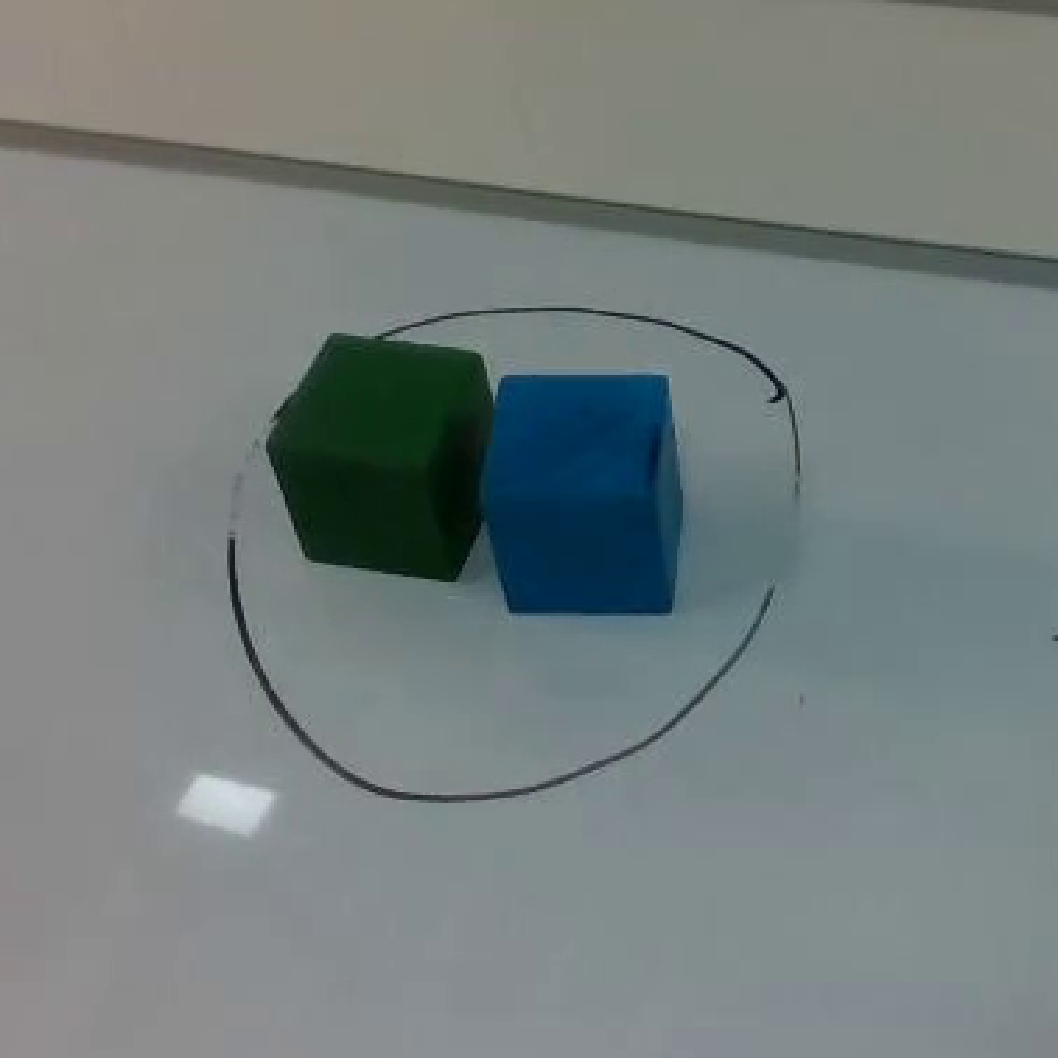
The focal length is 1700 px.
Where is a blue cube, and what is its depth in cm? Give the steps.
Pixel: (583, 508)
Opposite edges: (582, 376), (582, 611)
Size in the image = 611 - 376 = 235 px
Real size: about 6.7 cm
Depth = focal length * real size / size in the image = 1700 * 6.7 / 235 = 48.5 cm
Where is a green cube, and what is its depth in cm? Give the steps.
Pixel: (376, 440)
Opposite edges: (363, 567), (390, 342)
Size in the image = sqrt((390 - 363)^2 + (567 - 342)^2) = 227 px
Real size: about 6.7 cm
Depth = focal length * real size / size in the image = 1700 * 6.7 / 227 = 50.2 cm
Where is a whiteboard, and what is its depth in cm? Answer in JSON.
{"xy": [874, 964], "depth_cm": 41.8}
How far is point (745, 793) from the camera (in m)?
0.45
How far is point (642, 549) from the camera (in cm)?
47.2
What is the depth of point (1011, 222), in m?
0.61
